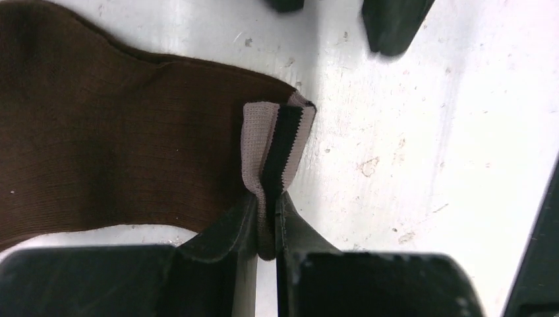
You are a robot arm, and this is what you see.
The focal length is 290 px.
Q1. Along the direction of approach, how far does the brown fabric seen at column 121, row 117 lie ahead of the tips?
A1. 1.2 cm

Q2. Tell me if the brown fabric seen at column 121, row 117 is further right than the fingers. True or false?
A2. False

